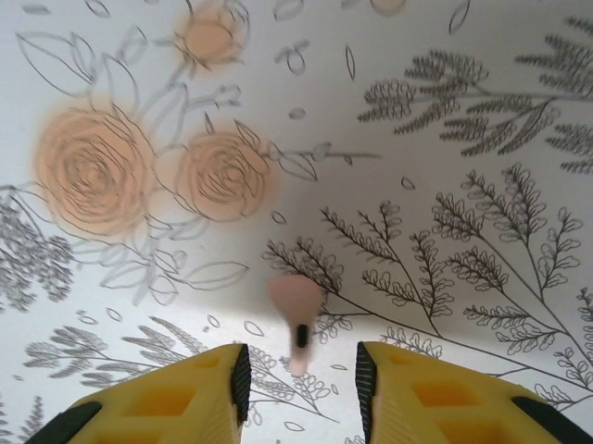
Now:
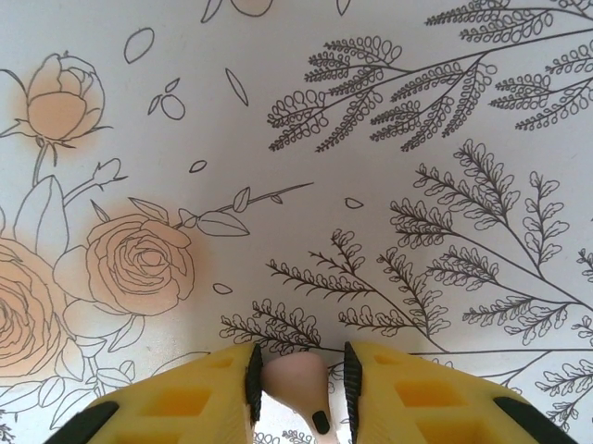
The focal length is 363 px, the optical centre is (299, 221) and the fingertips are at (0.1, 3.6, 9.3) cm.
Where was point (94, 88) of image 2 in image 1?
[242, 29]
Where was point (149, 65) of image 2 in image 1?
[290, 25]
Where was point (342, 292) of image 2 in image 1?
[372, 254]
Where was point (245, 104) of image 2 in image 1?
[351, 77]
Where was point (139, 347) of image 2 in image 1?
[195, 243]
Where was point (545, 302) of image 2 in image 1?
[538, 323]
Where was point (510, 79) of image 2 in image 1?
[569, 125]
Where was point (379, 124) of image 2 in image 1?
[450, 127]
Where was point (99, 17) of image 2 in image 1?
out of view
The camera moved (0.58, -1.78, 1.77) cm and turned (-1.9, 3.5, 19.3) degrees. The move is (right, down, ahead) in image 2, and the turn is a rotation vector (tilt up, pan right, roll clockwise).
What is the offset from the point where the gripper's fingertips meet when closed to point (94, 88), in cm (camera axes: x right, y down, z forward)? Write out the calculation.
In image 1: (242, 29)
Lens distortion: small
Corrected for the turn = (242, 29) rotated by (1.9, -3.5, -19.3) degrees = (153, 45)
Parallax in x = 153 - 94 = 59 px
Pixels from centre = 153 - 299 = -146 px
Depth = (focal length · move right - pixels from centre · move ahead) / parallax = (363 · 0.58 - (-146) · 1.77) / 59 = (210.54 - (-258.42)) / 59 = 468.96 / 59 = 7.9 cm
Right of the camera = (x - centre x) · depth / focal length = (94 - 299) · 7.9 / 363 = -4.5 cm
Down from the camera = (y - centre y) · depth / focal length = (88 - 221) · 7.9 / 363 = -2.9 cm
Offset = (right, down, depth) - fingertips = (-4.5, -2.9, 7.9) - (0.1, 3.6, 9.3) = (-4.6, -6.5, -1.4) cm
Would closing now pinch that exact spot? no
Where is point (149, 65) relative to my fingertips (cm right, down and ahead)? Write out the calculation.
In image 1: (290, 25)
Lens distortion: small
Corrected for the turn = (290, 25) rotated by (1.9, -3.5, -19.3) degrees = (200, 26)
Parallax in x = 200 - 149 = 51 px
Pixels from centre = 200 - 299 = -99 px
Depth = (focal length · move right - pixels from centre · move ahead) / parallax = (363 · 0.58 - (-99) · 1.77) / 51 = (210.54 - (-175.23)) / 51 = 385.77 / 51 = 7.6 cm
Right of the camera = (x - centre x) · depth / focal length = (149 - 299) · 7.6 / 363 = -3.1 cm
Down from the camera = (y - centre y) · depth / focal length = (65 - 221) · 7.6 / 363 = -3.3 cm
Offset = (right, down, depth) - fingertips = (-3.1, -3.3, 7.6) - (0.1, 3.6, 9.3) = (-3.2, -6.9, -1.7) cm
Would closing now pinch that exact spot? no
